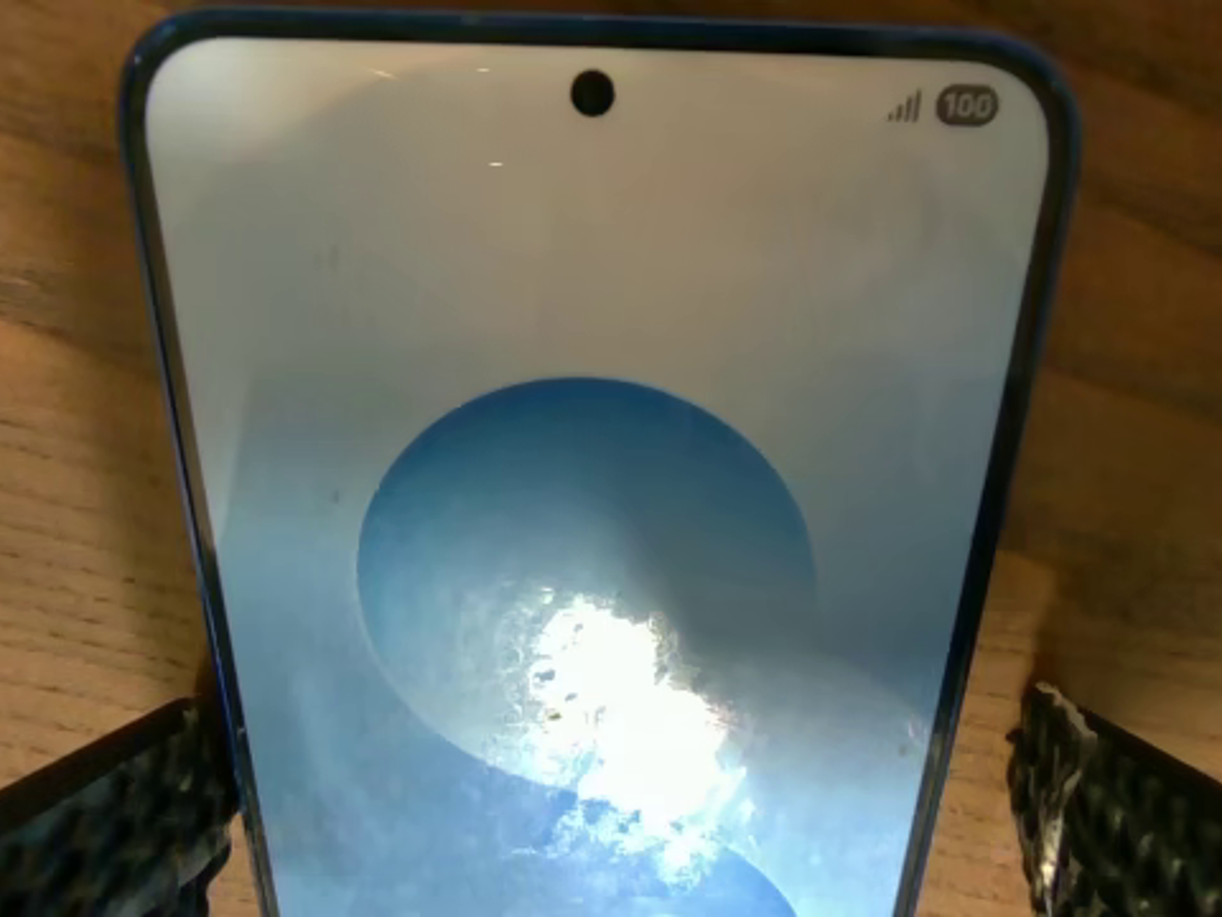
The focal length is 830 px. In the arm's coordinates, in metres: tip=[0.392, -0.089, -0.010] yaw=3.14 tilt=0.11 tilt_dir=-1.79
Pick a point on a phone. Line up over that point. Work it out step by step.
Phone: pixel (604, 271)
Where the gripper would land: (621, 752)
Error right in the picture ≈ -0.001 m
Error up in the picture ≈ 0.055 m
Picture right, in the arm's axes = (cos(yaw), sin(yaw)) = (cos(3.14), sin(3.14)) = (-1.000, 0.002)
Picture up, in the arm's axes = (-sin(yaw), cos(yaw)) = (-0.002, -1.000)
Move = error right · picture right + error up · picture up = -0.001 · (-1.000, 0.002) + 0.055 · (-0.002, -1.000) = (0.001, -0.055) m
New position = tip + move = (0.392, -0.089) + (0.001, -0.055) = (0.393, -0.144) m
Length of the move = √(0.001² + (-0.055)²) = 0.055 m
Lined up to begin with (within 0.02 m)? 0.055 ≥ 0.02, so no
